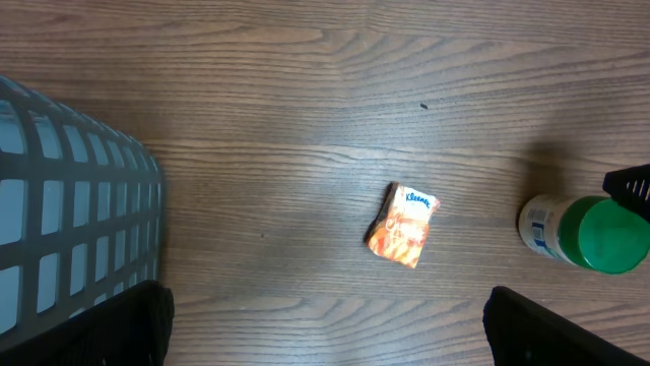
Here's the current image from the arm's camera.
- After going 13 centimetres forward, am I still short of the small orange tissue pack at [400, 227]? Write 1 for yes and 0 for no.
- 1
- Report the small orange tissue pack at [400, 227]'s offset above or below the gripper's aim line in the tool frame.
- 10.8 centimetres down
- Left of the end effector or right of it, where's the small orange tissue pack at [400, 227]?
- Right
